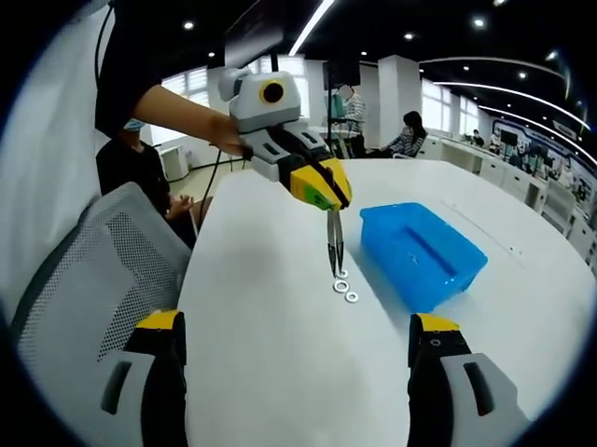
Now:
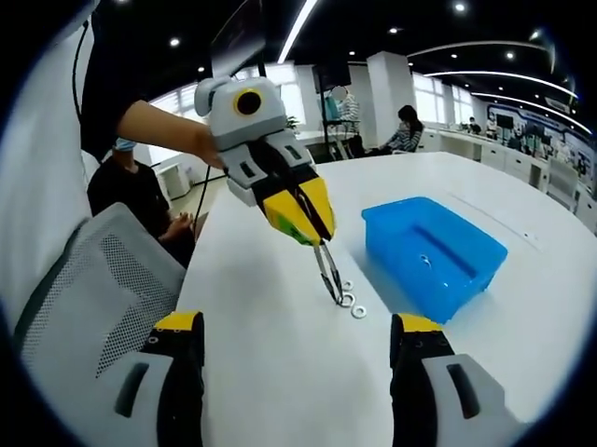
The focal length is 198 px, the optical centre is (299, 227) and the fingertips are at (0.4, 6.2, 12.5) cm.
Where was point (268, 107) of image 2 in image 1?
[288, 98]
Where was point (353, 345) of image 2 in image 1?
[345, 325]
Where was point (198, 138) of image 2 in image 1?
[214, 123]
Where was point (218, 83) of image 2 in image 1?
[244, 73]
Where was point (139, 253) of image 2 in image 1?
[147, 232]
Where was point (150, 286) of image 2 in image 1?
[156, 264]
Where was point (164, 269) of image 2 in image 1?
[171, 249]
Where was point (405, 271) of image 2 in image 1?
[394, 266]
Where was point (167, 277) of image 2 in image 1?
[173, 256]
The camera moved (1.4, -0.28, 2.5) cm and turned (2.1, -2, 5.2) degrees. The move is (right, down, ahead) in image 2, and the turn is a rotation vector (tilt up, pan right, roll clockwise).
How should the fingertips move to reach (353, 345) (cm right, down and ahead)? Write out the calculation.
In image 1: (345, 325)
Lens distortion: too large to triangulate
Estimated depth ≈ 14.5 cm
Right of the camera ≈ 4.6 cm
Down from the camera ≈ 10.3 cm
Offset = (right, down, depth) - fingertips = (4.6, 10.3, 14.5) - (0.4, 6.2, 12.5) = (4.2, 4.1, 2.0) cm
Between the fingers? no
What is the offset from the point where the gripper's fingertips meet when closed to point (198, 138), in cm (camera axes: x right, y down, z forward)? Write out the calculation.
In image 1: (214, 123)
Lens distortion: too large to triangulate
Estimated depth ≈ 22.4 cm
Right of the camera ≈ -13.8 cm
Down from the camera ≈ -12.1 cm
Offset = (right, down, depth) - fingertips = (-13.8, -12.1, 22.4) - (0.4, 6.2, 12.5) = (-14.2, -18.3, 9.9) cm
Between the fingers? no
